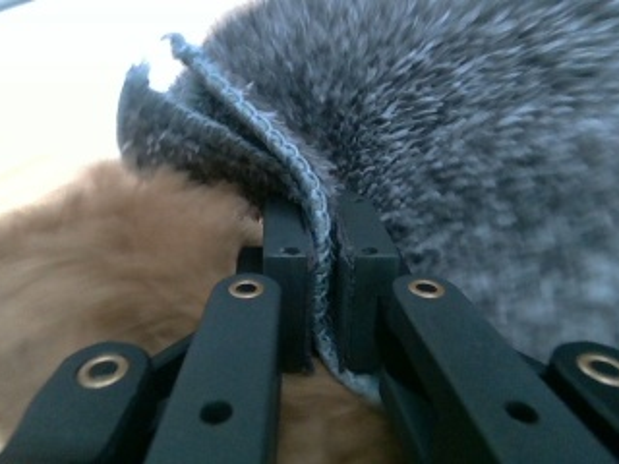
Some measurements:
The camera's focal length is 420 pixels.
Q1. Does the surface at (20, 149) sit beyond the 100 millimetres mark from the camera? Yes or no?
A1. yes

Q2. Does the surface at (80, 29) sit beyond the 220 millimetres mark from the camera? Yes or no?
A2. yes

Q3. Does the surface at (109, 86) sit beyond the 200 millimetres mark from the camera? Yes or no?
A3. yes

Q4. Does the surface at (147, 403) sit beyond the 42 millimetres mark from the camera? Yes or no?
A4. yes

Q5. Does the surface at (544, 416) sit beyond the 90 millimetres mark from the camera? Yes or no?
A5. no

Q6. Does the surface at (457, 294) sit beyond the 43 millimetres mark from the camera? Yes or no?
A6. yes

